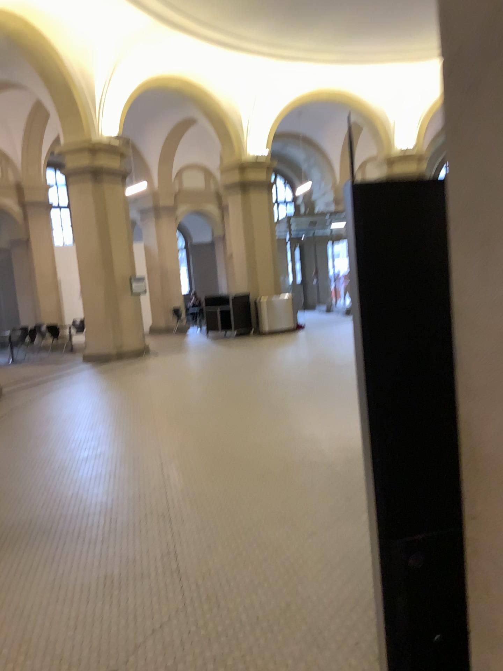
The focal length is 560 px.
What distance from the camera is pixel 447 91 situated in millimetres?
1085

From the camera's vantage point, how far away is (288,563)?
9.78 feet

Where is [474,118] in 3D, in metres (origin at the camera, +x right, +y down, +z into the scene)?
(0.39, -0.38, 0.98)

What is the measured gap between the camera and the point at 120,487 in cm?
432

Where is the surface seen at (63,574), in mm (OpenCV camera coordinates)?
(-1044, 1324, 3072)

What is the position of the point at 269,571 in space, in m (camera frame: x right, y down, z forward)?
(0.09, 1.24, 2.91)

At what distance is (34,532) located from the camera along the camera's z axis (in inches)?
144

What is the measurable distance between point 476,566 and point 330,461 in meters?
3.51

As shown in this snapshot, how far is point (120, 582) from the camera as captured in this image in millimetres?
2938

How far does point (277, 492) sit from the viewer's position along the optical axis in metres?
3.98

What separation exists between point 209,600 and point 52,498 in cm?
199

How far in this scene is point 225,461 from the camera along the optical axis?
4.75 m

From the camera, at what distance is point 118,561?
317 centimetres

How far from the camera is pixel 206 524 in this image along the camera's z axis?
3551 millimetres
